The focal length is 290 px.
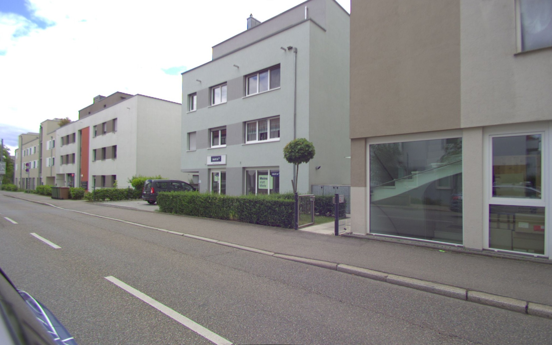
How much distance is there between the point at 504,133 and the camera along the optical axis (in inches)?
229

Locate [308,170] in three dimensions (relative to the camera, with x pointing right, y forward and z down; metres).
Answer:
(1.78, 13.91, -0.04)

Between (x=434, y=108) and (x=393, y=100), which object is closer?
(x=434, y=108)

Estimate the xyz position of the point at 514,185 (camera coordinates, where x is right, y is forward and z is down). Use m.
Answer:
(4.90, 5.79, 0.27)

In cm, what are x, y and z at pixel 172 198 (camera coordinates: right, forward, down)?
(-454, 1310, 121)

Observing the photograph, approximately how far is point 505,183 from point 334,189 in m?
7.50

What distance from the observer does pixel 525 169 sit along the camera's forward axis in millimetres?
5820

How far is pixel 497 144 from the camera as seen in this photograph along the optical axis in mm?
5852

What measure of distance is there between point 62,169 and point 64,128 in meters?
6.08

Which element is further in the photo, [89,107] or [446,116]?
[89,107]

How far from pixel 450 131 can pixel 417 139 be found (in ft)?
2.21

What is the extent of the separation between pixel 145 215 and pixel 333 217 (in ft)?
27.5

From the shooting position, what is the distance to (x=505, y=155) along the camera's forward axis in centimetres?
594

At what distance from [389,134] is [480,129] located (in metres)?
1.84

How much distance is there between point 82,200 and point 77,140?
62.4 ft

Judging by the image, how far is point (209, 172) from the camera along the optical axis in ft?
63.4

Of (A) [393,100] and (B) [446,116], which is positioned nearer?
(B) [446,116]

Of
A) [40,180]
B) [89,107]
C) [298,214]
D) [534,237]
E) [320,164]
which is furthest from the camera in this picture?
[40,180]

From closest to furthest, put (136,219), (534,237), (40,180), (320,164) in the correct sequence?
(534,237) < (136,219) < (320,164) < (40,180)

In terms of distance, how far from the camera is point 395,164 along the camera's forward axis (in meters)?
9.24

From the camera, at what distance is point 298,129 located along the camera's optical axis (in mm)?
14360

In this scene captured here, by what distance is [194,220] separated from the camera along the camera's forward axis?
11.0 meters

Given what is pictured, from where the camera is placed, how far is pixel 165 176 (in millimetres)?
28593
